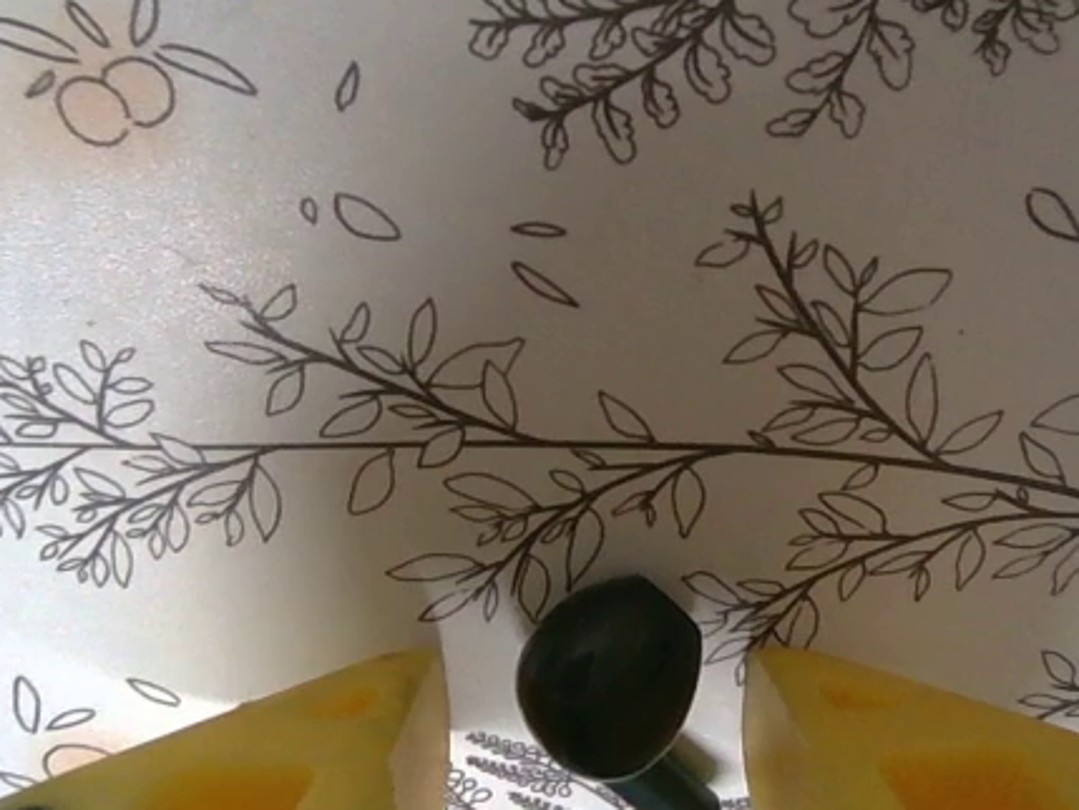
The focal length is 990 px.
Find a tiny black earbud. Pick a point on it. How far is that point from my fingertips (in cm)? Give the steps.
Where the fingertips would meet: at (595, 693), depth ≈ 9.3 cm
Tiny black earbud: at (607, 682), depth ≈ 7.9 cm
Forward = object depth − fingertip depth = 7.9 − 9.3 = -1.4 cm
Right of the fingertips ≈ 0.1 cm
Down from the fingertips ≈ -0.6 cm
Distance = √(forward² + right² + down²) = √((-1.4)² + 0.1² + (-0.6)²) = 1.5 cm
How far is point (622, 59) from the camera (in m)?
0.067
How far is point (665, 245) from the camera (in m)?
0.073
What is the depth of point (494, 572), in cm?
8.7
